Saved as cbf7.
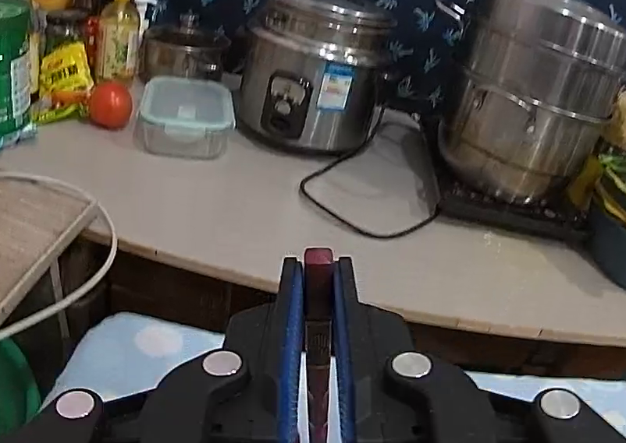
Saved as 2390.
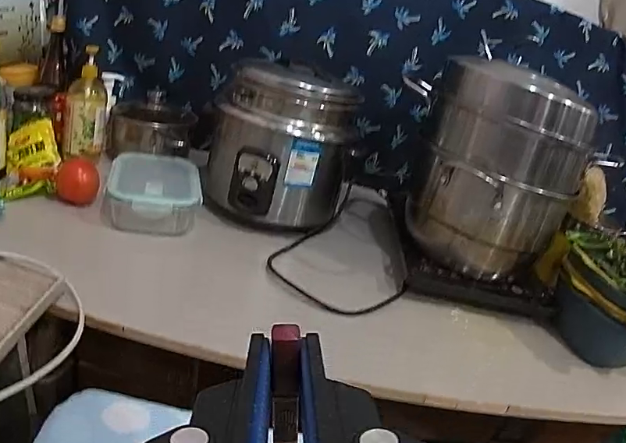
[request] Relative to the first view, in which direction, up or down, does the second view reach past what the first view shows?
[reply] up
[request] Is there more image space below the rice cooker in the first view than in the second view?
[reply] yes
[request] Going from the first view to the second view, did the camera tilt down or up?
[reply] up
